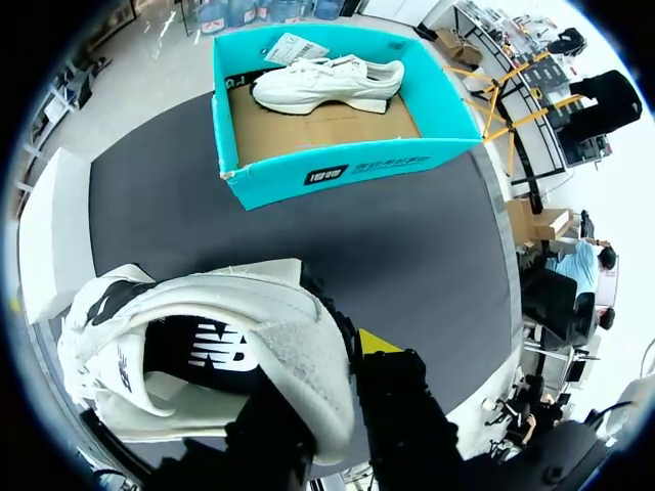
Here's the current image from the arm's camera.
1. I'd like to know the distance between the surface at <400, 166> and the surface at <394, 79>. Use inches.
7.1 in.
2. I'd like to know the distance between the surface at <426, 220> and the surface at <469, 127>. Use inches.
8.4 in.
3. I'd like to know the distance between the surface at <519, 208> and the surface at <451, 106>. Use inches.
67.9 in.
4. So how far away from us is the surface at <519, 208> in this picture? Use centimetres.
139.0 cm.
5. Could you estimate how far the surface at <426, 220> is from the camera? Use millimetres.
422 mm.
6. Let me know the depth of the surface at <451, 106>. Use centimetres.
30.6 cm.
